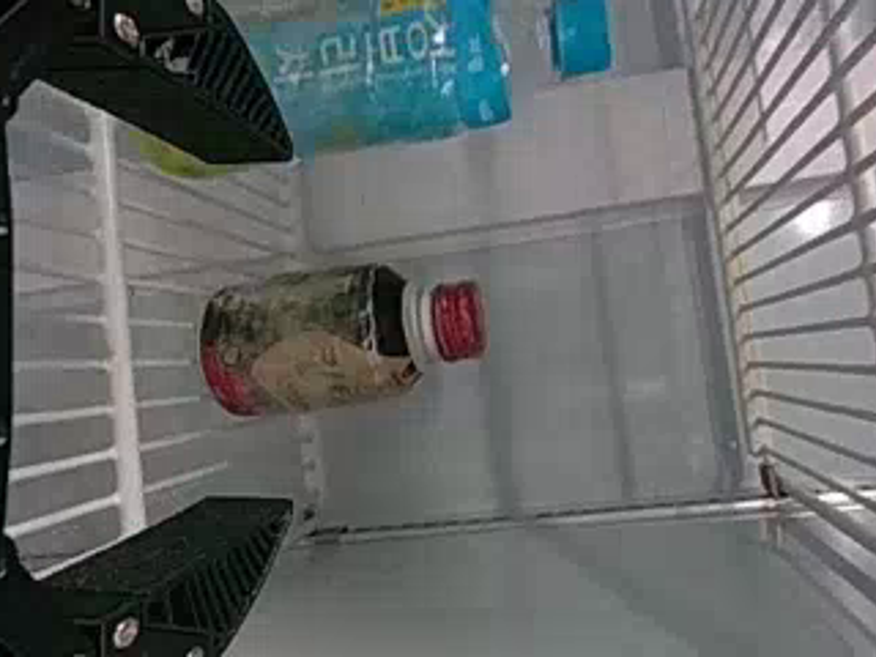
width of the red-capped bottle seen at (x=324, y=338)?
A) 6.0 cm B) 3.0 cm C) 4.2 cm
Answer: A
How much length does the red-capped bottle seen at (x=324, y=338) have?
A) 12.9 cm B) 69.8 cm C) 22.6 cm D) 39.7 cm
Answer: A
